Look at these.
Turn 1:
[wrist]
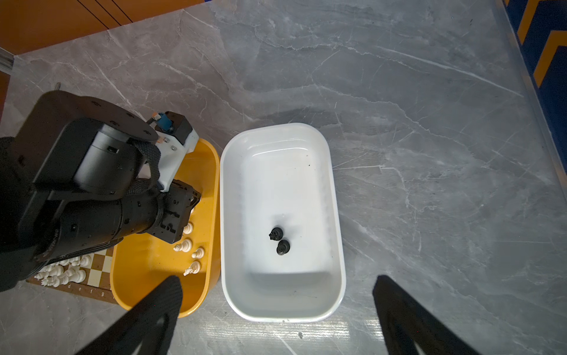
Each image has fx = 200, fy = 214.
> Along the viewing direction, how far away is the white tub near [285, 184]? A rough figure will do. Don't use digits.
Three hundred forty-three millimetres
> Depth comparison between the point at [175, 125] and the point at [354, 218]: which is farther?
The point at [354, 218]
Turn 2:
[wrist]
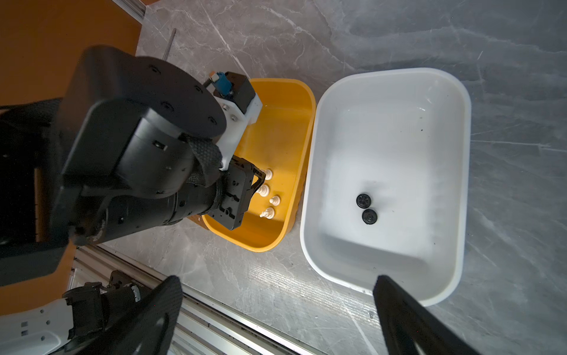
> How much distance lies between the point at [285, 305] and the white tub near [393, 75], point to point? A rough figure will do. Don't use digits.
Three hundred forty-two millimetres
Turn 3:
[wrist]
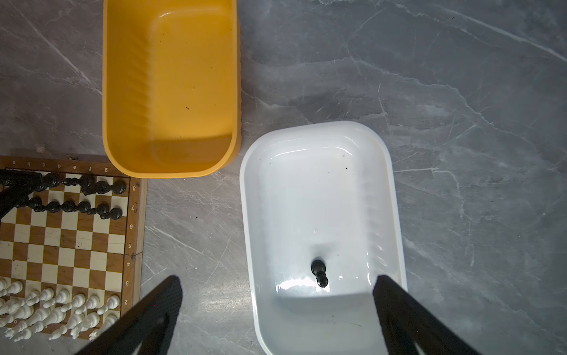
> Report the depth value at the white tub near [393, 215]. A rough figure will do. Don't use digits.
Two hundred seven millimetres
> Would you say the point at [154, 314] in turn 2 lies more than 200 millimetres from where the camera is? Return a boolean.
False
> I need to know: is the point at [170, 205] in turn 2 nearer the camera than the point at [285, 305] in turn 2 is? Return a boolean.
True
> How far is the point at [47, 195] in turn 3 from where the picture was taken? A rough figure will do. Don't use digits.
Two hundred ninety-eight millimetres
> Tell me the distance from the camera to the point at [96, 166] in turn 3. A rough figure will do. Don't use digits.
Two hundred ninety-two millimetres
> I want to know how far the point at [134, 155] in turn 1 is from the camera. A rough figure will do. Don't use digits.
One hundred fifty-four millimetres
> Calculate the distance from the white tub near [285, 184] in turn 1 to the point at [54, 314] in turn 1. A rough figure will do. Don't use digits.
Five hundred one millimetres
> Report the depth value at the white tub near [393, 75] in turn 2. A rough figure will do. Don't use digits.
Two hundred forty-two millimetres
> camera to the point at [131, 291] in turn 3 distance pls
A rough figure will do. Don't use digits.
Two hundred eighty-three millimetres
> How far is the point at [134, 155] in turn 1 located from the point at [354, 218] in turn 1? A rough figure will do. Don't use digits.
Two hundred ninety-five millimetres
